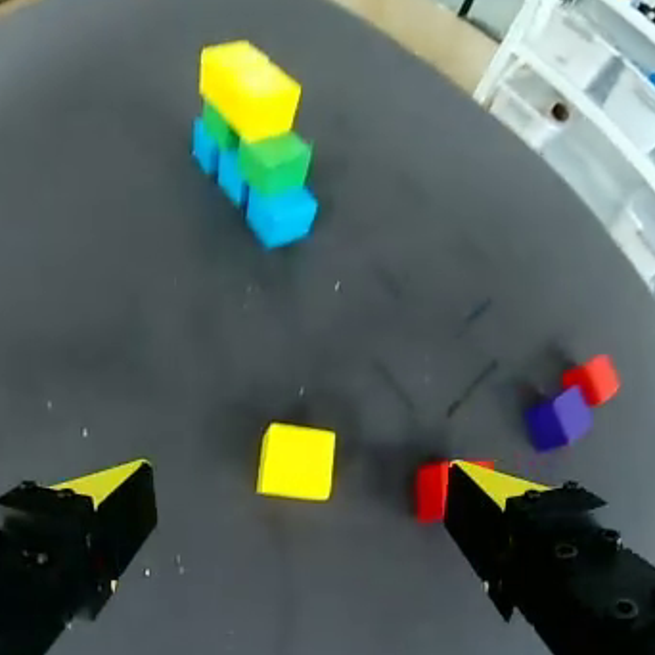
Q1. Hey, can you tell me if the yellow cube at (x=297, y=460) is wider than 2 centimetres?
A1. Yes

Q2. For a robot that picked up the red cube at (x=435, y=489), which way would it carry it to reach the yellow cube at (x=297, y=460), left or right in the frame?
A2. Left

